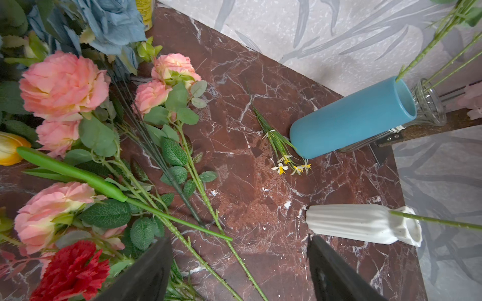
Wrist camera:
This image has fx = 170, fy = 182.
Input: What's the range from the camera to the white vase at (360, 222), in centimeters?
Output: 28.8 centimeters from the camera.
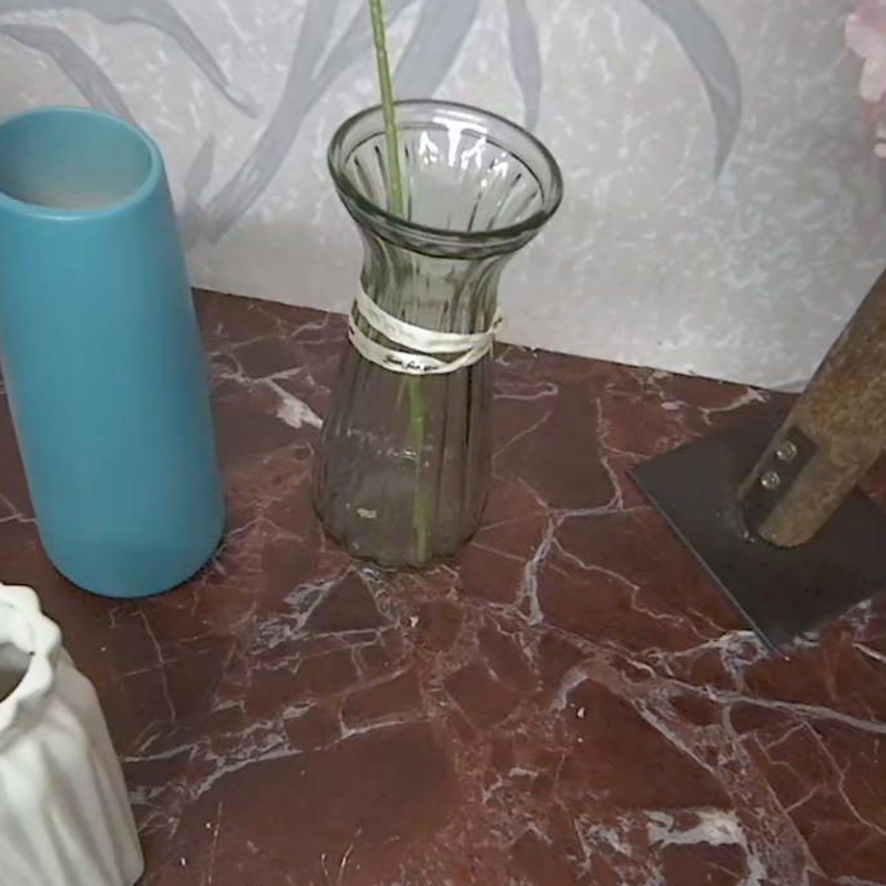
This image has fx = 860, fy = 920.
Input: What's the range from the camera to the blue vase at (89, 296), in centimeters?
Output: 33.2 centimeters from the camera.
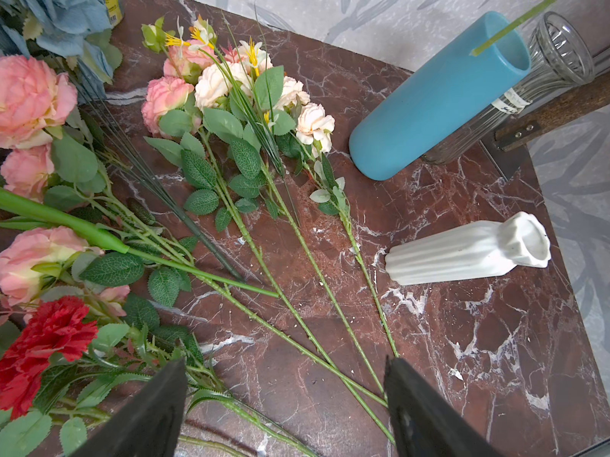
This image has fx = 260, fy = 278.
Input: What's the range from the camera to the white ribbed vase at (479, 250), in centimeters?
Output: 27.4 centimeters from the camera.
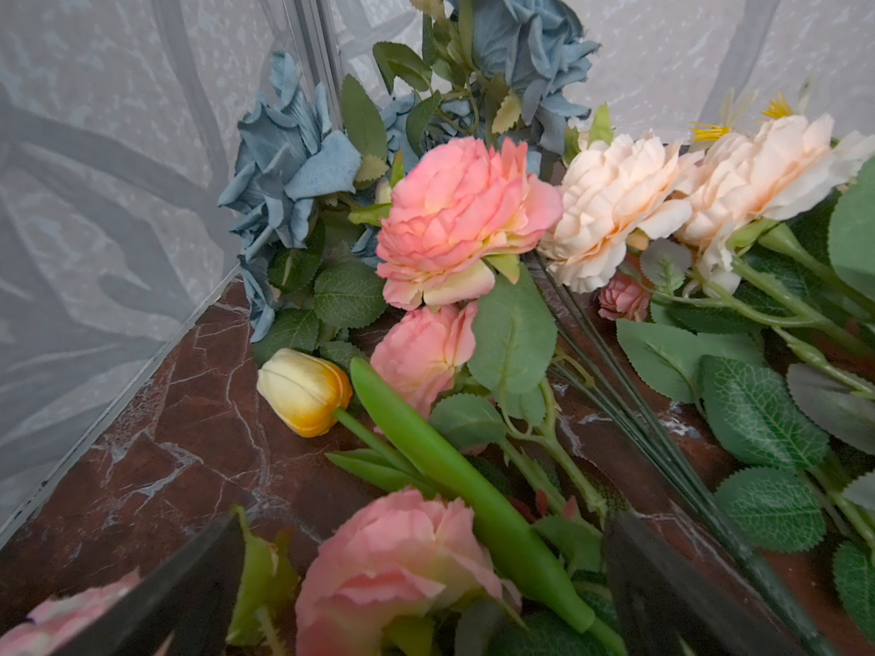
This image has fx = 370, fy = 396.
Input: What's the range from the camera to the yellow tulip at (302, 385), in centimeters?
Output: 16.1 centimeters from the camera.
